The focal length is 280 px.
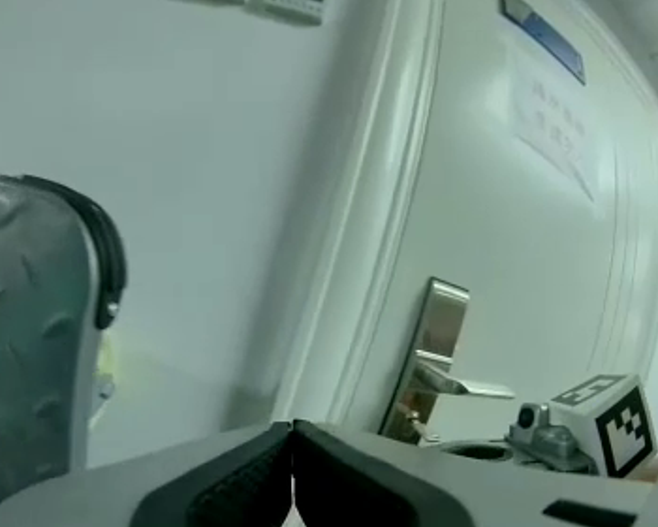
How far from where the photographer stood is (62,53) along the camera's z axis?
24.3 cm

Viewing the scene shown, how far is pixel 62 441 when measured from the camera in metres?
0.103

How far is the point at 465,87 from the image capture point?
0.418m

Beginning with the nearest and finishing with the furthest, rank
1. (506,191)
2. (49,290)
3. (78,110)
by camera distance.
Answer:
(49,290) < (78,110) < (506,191)

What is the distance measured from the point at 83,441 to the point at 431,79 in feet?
1.880

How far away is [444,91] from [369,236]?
0.276 meters

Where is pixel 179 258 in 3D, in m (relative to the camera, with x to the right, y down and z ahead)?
(-0.170, -0.007, 0.296)

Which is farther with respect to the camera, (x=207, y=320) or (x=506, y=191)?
(x=506, y=191)

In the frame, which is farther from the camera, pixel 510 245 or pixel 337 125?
pixel 510 245

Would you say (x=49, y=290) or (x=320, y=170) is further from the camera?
(x=320, y=170)

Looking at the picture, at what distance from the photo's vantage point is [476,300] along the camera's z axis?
41.5 cm

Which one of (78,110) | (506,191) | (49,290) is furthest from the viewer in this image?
(506,191)

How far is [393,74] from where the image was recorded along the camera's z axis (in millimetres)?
354

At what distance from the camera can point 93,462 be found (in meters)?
0.252

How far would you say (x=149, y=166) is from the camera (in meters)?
0.286

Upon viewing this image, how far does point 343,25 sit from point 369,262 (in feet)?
1.136

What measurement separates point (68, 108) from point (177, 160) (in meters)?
0.180

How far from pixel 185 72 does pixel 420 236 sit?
376 millimetres

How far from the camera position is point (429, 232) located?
15.44 inches

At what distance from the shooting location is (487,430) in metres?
0.431

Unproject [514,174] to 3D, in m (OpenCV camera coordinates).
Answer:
(0.312, -0.150, 0.441)

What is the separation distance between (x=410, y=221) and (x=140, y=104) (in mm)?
380

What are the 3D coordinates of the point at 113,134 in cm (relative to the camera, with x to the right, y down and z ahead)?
(-25.5, -16.5, 27.1)
